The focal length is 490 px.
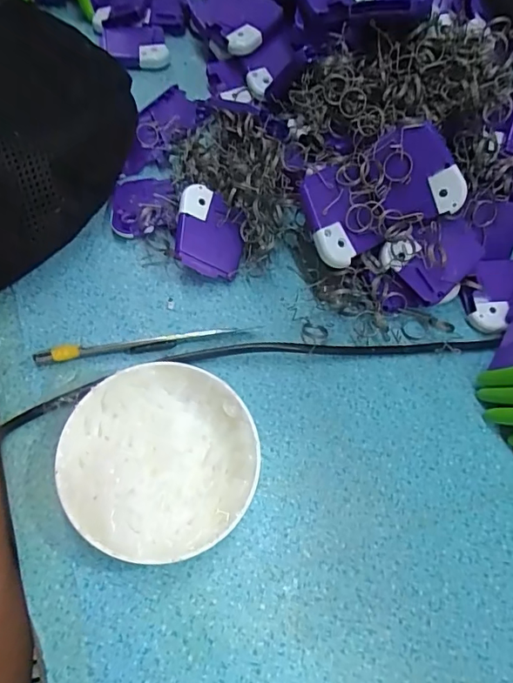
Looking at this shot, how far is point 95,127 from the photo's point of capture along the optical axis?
0.358 meters

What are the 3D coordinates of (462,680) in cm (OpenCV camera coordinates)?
(10.3, 17.1, 24.6)

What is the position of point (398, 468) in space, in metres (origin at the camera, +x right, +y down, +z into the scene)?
(0.085, 0.077, 0.297)

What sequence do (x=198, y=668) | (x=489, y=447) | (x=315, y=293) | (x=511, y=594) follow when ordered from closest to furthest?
(x=198, y=668), (x=511, y=594), (x=489, y=447), (x=315, y=293)

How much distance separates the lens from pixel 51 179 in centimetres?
31.6

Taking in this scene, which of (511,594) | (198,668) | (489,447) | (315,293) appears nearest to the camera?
(198,668)

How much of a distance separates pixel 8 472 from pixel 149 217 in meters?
0.199

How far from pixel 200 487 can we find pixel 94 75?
0.331 metres

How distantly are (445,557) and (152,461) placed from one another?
6.74 inches

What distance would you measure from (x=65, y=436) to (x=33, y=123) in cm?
21.3

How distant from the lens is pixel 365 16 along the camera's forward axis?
1.185ft

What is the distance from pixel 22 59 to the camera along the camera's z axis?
0.364 metres

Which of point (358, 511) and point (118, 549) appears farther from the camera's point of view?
point (358, 511)

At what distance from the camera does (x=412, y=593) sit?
10.41 inches

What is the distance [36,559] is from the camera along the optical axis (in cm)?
25.9

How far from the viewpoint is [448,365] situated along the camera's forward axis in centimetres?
33.7

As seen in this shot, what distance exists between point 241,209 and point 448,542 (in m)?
0.249

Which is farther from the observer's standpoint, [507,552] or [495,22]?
[495,22]

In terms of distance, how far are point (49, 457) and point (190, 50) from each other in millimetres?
418

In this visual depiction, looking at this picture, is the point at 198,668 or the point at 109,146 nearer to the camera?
the point at 198,668

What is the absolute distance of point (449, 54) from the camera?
33.7 cm

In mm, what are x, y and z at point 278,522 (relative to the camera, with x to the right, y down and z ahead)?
(12, 103, 277)

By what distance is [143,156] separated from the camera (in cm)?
40.5
